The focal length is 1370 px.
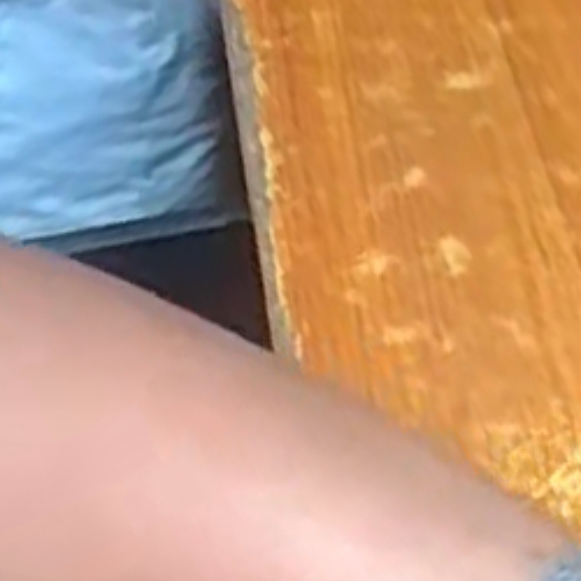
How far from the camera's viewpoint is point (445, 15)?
0.467 metres

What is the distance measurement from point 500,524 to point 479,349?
0.381ft

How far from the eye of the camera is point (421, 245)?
1.299 feet

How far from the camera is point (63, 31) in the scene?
83.1 centimetres

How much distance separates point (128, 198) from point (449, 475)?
2.166ft

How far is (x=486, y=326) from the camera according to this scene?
376 millimetres

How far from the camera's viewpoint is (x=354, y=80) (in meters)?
0.443

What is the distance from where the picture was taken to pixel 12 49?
836 millimetres

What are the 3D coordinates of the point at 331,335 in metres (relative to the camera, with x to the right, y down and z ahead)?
(0.011, 0.012, 0.376)

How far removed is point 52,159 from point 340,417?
0.624 m

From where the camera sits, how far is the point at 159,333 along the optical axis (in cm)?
29.2

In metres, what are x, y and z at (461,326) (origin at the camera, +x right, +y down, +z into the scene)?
(0.047, 0.010, 0.376)

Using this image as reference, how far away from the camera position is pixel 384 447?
0.892 ft

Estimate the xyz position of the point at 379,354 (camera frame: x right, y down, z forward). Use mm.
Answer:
(24, 17, 371)

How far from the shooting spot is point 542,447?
1.148ft
